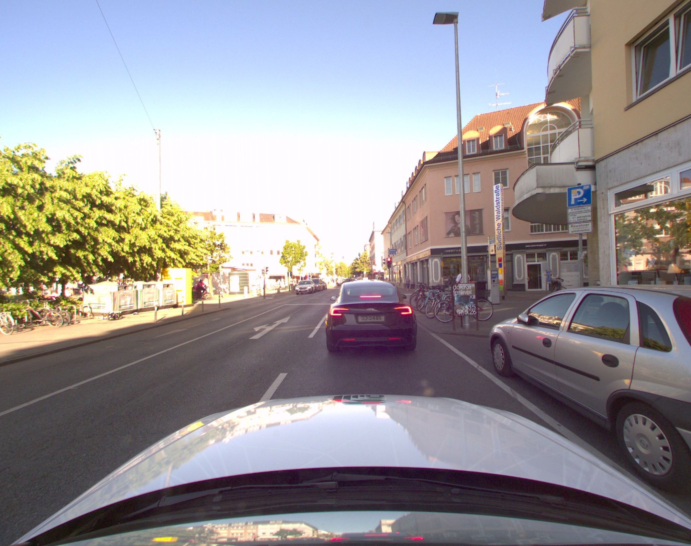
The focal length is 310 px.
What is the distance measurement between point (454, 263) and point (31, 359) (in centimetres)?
2553

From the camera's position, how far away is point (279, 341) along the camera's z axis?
25.2 ft

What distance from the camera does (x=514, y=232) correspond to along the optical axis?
2466 centimetres

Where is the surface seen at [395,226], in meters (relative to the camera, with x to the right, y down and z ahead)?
(8.13, -7.45, 50.97)

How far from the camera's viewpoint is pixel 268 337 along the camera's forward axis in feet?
27.3

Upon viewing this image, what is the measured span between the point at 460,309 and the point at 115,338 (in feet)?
34.9

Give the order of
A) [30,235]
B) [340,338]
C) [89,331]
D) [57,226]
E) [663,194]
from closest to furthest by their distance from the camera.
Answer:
[340,338] < [663,194] < [89,331] < [30,235] < [57,226]

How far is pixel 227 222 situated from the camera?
3122 inches

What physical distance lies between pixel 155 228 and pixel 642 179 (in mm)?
21285

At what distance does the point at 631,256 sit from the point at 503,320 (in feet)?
19.4

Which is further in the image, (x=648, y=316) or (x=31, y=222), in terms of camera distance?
(x=31, y=222)

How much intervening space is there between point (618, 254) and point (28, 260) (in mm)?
19358

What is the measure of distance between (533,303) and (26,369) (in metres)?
9.21

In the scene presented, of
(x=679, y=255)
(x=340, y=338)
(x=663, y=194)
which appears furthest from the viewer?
(x=679, y=255)

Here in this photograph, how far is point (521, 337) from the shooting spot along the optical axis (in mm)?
3976

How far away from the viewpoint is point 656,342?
2232mm

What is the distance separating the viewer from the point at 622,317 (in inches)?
102

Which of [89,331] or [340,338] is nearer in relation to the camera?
[340,338]

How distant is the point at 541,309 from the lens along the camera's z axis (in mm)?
3874

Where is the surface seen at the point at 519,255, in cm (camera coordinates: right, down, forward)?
(1384, -135, 2445)

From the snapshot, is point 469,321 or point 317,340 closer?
point 317,340

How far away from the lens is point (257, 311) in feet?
53.7

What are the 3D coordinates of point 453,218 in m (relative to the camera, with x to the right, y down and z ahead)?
(9.22, -4.57, 26.48)
